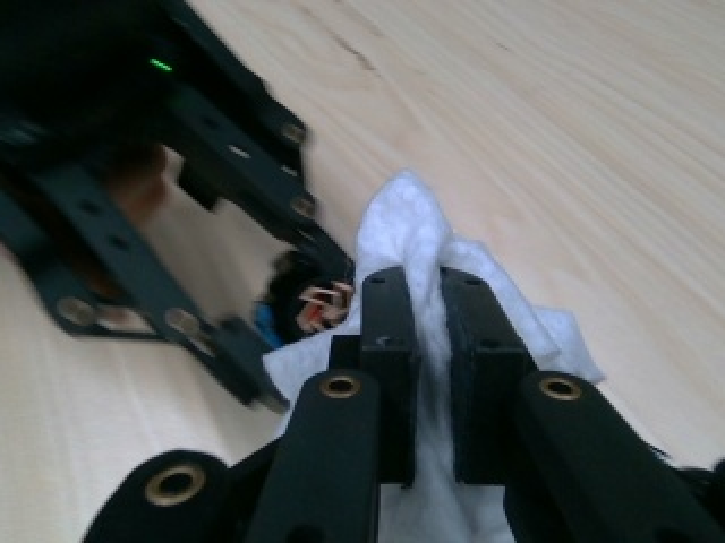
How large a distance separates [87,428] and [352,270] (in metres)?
0.115

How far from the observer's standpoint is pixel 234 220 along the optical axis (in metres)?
0.228

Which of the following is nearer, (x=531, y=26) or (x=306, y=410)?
(x=306, y=410)

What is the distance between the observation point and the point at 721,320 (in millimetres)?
189

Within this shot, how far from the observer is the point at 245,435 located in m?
0.171

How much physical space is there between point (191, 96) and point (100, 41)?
0.023m

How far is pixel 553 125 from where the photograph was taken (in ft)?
0.846

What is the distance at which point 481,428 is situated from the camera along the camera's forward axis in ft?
0.246

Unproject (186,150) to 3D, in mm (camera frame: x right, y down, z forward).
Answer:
(-50, -34, 140)

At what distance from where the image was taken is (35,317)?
202 mm

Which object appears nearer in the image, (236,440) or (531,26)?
(236,440)

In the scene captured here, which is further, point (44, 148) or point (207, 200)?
point (207, 200)

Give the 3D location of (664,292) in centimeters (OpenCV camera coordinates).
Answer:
(12.3, 0.9, 19.7)

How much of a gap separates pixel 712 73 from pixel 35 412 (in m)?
0.376

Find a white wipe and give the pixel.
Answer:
[406, 222]

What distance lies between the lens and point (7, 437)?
17.4 centimetres

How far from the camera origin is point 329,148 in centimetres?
25.4

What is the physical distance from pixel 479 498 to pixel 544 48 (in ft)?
0.956
